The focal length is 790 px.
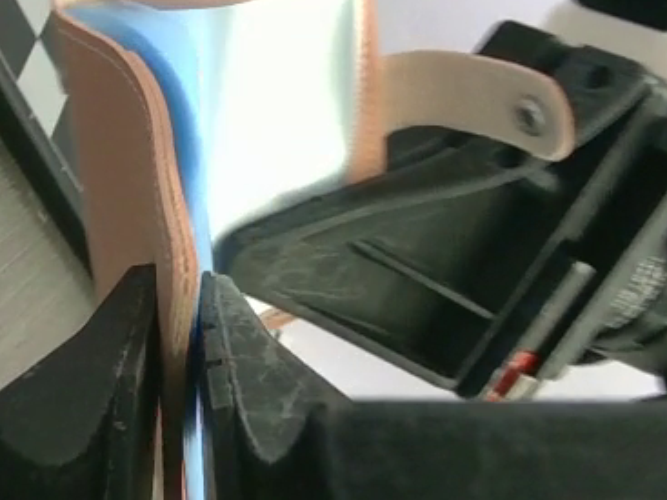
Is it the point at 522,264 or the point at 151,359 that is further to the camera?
the point at 522,264

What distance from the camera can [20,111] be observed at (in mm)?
336

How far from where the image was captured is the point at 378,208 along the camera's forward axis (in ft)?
0.66

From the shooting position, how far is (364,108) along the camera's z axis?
0.20 metres

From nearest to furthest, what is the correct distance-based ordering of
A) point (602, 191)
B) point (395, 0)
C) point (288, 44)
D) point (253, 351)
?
point (253, 351), point (288, 44), point (602, 191), point (395, 0)

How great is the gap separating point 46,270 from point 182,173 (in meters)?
0.29

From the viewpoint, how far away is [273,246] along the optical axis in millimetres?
189

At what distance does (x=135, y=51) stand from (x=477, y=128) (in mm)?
105

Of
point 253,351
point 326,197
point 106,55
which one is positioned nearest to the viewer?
point 253,351

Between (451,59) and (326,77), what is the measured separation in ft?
0.11

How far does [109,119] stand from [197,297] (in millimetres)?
36

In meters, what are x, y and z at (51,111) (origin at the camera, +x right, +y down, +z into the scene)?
(-0.138, -0.068, 0.366)

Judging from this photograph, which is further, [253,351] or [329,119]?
[329,119]

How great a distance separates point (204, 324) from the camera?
0.11 m

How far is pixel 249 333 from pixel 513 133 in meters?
0.11

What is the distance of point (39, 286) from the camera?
37.9 cm

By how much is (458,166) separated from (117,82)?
4.25 inches

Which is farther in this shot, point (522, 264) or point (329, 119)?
point (522, 264)

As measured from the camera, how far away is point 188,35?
14.7cm

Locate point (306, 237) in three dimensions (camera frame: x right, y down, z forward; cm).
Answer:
(-0.7, -0.3, 19.4)

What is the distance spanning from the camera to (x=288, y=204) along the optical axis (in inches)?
7.64

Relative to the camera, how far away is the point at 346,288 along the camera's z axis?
21.0cm

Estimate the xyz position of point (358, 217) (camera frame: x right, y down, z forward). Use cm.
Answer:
(0.5, -0.8, 20.0)
